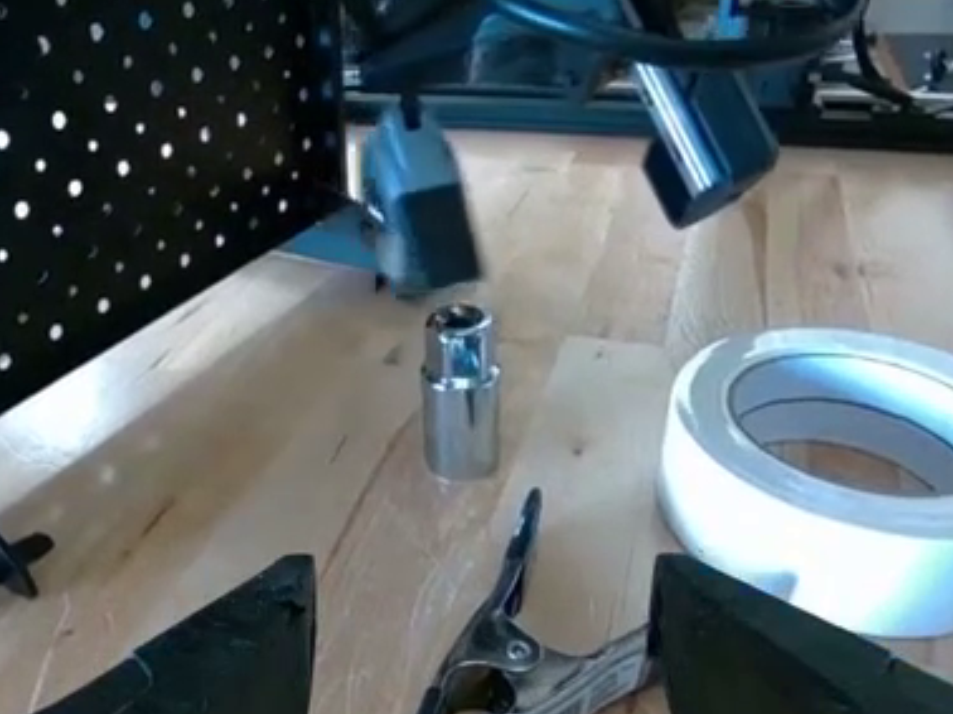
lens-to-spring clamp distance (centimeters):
19.7
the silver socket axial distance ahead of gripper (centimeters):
16.0
